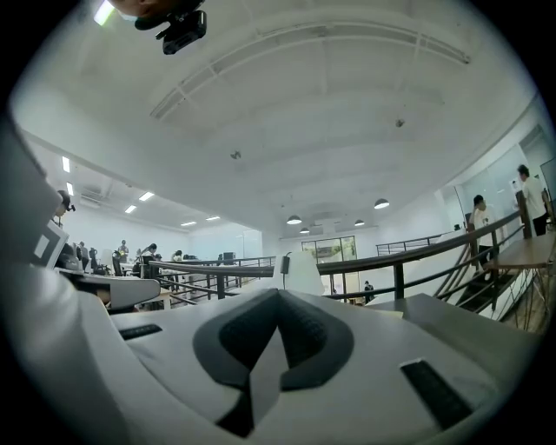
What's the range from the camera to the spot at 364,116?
76.8in

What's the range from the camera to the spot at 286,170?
145.7in

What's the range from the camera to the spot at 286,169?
144.1in

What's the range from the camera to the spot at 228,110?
72.1in

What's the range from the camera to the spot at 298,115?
81.3in

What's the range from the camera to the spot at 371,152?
113.9in

